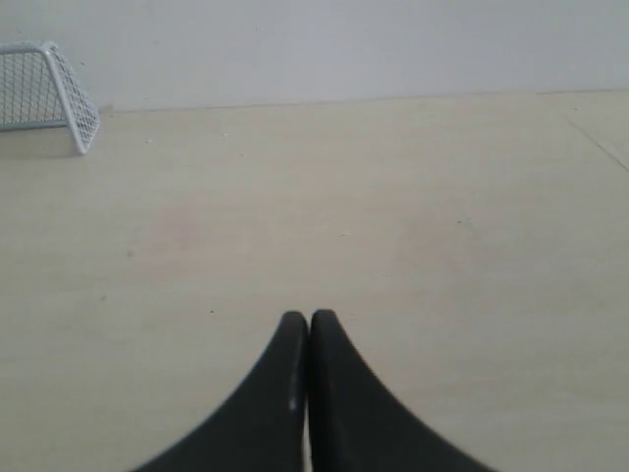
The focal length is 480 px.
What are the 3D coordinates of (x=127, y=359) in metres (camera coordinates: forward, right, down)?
(0.326, -0.124, 0.095)

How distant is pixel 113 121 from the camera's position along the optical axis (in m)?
0.634

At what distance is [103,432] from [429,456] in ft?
0.913

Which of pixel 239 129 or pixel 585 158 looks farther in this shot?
pixel 239 129

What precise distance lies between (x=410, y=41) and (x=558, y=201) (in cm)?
28.1

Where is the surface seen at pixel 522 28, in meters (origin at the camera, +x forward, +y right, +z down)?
(0.615, 0.263, -0.237)

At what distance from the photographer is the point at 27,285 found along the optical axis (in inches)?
15.23

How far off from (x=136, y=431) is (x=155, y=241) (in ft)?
0.589

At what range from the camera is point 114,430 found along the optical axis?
0.286 meters

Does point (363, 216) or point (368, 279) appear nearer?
point (368, 279)

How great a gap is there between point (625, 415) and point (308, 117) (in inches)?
18.23

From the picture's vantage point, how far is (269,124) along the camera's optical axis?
616 millimetres

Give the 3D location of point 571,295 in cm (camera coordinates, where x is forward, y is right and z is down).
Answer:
(36.2, 19.1, 5.9)

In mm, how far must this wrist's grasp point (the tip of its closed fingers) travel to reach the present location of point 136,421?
218

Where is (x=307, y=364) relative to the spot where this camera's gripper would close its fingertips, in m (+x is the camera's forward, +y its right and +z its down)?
(-0.026, -0.001, -0.003)

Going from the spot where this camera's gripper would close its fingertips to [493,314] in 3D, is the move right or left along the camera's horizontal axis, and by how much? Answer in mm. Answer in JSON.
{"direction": "right", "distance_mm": 130}

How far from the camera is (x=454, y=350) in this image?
0.324m

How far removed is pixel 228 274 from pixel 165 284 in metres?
0.049

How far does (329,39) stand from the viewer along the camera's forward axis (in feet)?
2.006

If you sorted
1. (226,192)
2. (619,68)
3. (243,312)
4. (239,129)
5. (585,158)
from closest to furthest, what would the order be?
(243,312) < (226,192) < (585,158) < (239,129) < (619,68)

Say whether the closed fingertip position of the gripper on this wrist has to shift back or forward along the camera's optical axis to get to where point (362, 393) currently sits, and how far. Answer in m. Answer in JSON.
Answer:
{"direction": "back", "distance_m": 0.040}

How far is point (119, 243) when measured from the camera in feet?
1.399

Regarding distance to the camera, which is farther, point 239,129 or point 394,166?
point 239,129

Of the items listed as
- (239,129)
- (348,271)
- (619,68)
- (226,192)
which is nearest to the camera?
(348,271)

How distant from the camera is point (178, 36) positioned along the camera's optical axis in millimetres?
600

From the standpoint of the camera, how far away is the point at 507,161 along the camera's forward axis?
0.524 metres

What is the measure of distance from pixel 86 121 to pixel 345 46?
32.7 centimetres
